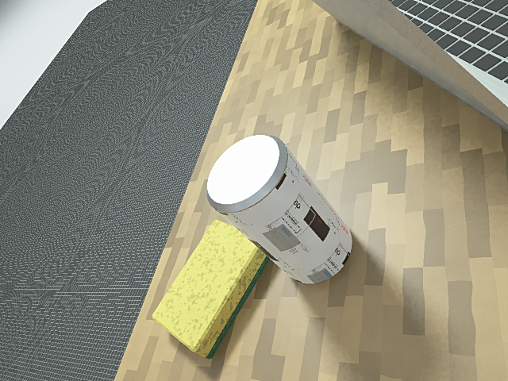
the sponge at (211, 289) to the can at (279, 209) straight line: 5.3 inches
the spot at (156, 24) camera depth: 137.9 inches
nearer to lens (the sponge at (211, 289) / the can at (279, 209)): The can
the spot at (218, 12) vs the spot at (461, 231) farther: The spot at (218, 12)
